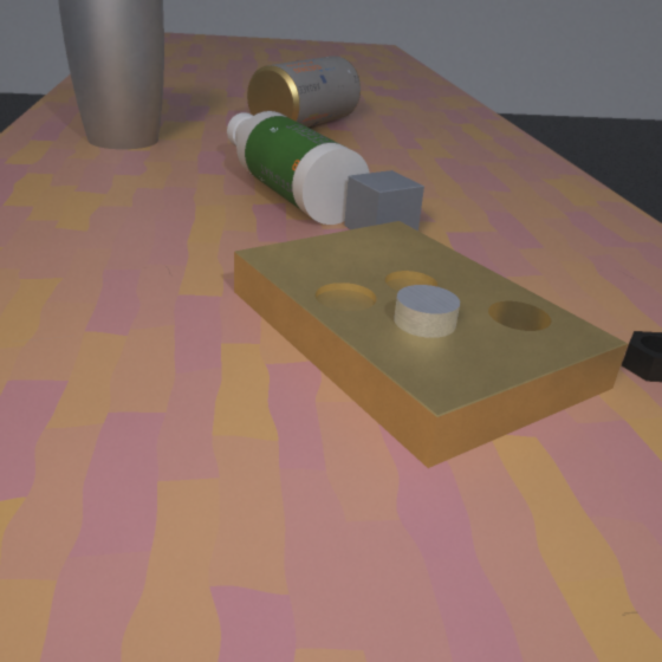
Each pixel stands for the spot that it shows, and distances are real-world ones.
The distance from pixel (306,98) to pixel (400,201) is 27 cm.
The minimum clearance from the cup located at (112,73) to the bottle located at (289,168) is 8 cm.
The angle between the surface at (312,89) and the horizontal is 67 deg.
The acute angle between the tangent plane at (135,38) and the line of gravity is 2 deg.
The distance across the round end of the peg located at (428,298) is 3 cm.
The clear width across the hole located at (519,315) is 3 cm.
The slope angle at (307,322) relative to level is 90 deg.
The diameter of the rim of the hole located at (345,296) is 3 cm.
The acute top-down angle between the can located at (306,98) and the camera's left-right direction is 56 deg.
